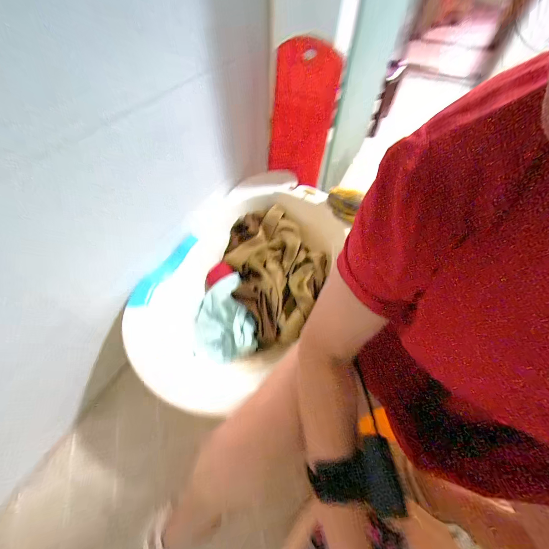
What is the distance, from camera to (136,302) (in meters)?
0.645

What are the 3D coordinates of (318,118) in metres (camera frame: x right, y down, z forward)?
(0.179, -0.630, 1.011)

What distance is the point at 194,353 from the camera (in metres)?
0.750

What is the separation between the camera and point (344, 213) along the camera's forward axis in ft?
2.650

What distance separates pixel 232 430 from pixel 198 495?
14.6 cm

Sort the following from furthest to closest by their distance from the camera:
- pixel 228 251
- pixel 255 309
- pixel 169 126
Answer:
1. pixel 228 251
2. pixel 255 309
3. pixel 169 126

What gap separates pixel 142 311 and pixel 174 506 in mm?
452

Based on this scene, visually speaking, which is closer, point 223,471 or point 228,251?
point 223,471

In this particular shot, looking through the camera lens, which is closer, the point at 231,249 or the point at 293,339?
the point at 293,339

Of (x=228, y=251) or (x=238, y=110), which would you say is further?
(x=228, y=251)

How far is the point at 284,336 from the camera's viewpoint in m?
0.764

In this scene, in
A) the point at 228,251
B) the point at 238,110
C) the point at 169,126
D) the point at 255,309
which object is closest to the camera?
the point at 169,126

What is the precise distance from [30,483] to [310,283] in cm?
85.5

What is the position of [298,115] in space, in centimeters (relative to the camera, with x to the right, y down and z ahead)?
(9.1, -59.4, 93.7)

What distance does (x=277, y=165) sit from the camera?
3.475 feet

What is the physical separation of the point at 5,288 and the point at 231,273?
55.5cm

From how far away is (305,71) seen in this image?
756mm

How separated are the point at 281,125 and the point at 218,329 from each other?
751 millimetres

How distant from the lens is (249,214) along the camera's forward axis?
91.8 cm

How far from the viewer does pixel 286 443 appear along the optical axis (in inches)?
26.58

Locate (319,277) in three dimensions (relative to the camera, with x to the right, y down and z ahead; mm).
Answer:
(149, 11, 820)

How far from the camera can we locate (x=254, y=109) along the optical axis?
2.520ft

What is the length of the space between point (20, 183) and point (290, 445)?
80.1cm
